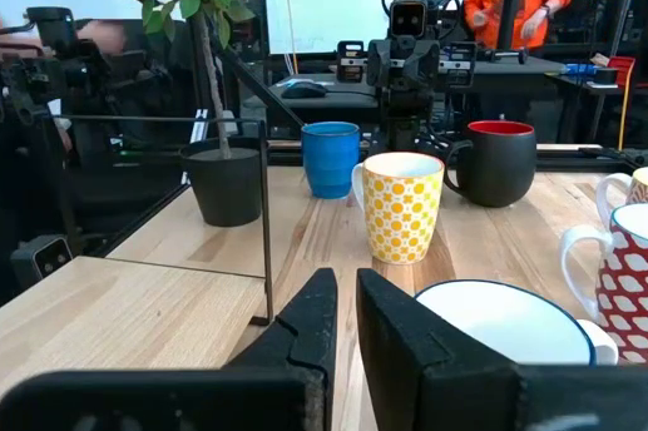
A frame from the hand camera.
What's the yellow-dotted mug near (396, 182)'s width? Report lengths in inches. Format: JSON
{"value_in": 3.1}
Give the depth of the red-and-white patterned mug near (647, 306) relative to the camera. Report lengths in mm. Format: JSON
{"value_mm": 283}
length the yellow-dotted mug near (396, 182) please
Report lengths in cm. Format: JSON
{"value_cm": 12.4}
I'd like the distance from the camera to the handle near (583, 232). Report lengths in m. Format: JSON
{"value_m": 0.312}
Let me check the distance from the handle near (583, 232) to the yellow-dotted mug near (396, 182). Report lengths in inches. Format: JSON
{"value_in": 6.3}
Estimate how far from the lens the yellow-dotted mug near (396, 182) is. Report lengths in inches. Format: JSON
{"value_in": 15.7}
